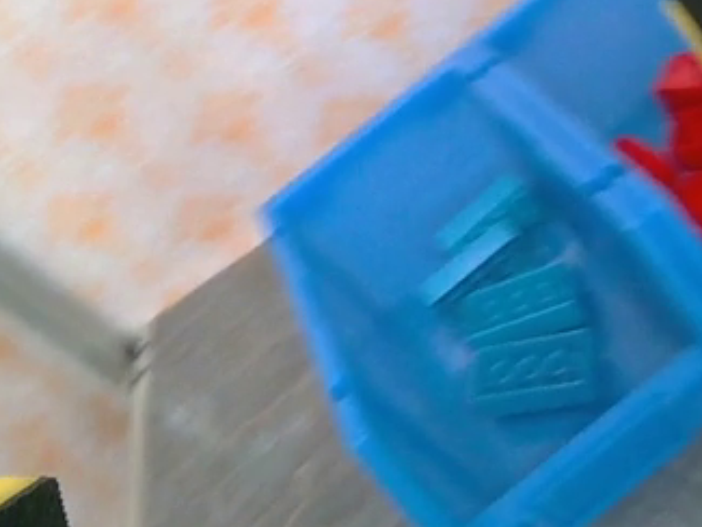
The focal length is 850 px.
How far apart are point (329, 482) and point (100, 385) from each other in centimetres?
32.5

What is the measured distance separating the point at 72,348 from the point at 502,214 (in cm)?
40.8

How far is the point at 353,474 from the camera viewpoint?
0.496m

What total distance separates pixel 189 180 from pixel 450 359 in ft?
0.974

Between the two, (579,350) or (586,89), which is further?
(586,89)

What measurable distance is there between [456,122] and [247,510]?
26.5 centimetres

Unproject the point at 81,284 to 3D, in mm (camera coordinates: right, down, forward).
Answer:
(-221, 16, 743)

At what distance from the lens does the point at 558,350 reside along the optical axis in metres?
0.428

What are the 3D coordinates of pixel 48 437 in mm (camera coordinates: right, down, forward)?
(-223, 129, 679)

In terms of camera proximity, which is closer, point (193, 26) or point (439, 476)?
point (439, 476)

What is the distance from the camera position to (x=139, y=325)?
2.551 ft

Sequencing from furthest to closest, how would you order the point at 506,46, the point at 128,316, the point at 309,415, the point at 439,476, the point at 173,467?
the point at 128,316, the point at 173,467, the point at 309,415, the point at 506,46, the point at 439,476

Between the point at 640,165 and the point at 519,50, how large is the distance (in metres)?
0.100

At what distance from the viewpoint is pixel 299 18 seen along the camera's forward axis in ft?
2.035

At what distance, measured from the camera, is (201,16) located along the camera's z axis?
0.612m

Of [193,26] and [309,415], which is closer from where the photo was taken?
[309,415]

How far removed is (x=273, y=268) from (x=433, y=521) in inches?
14.02

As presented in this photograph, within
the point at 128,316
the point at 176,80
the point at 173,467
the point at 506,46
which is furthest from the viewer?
the point at 128,316

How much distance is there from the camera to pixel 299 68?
64.4cm

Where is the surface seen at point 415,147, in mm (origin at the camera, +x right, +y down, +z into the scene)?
(39, -69, 502)

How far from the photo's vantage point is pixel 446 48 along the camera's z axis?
25.49 inches

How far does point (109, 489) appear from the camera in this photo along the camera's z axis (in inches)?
27.51

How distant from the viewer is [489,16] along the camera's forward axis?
635 mm
